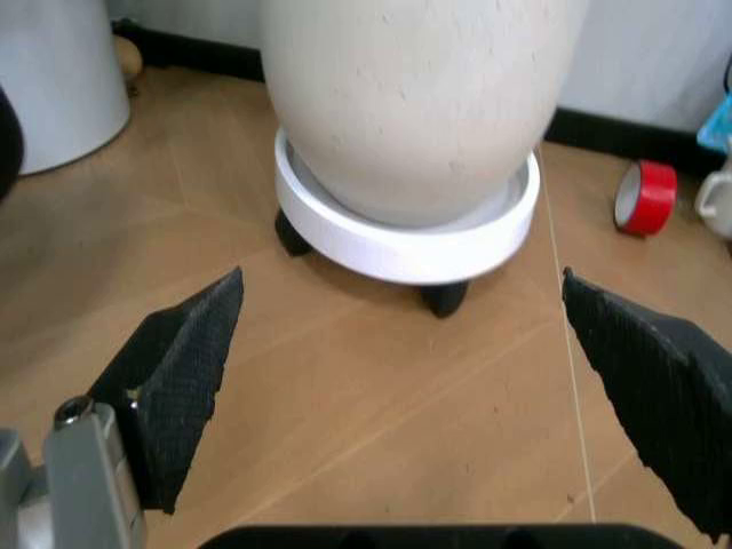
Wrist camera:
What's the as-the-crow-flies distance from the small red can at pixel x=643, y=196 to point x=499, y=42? 42.6 cm
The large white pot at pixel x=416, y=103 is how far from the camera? 34.7 cm
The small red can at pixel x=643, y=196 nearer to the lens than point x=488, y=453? no
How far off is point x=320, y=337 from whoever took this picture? 48.0 cm
